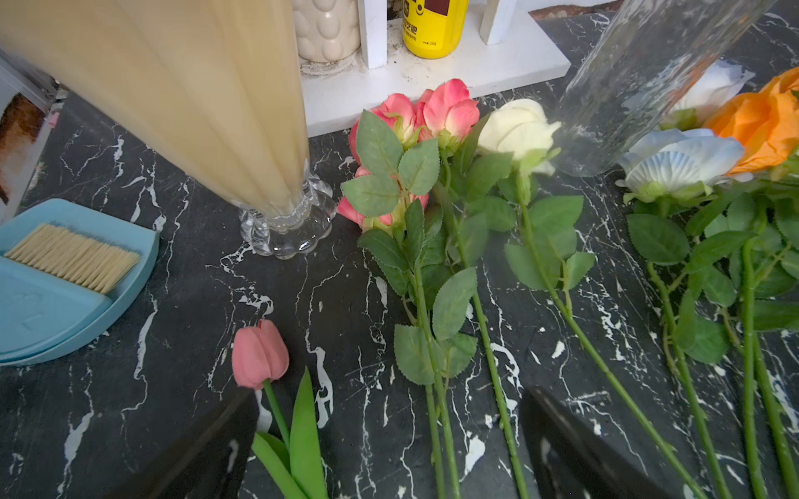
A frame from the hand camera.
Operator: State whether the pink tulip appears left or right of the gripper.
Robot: left
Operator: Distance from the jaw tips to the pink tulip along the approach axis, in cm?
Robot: about 7.8 cm
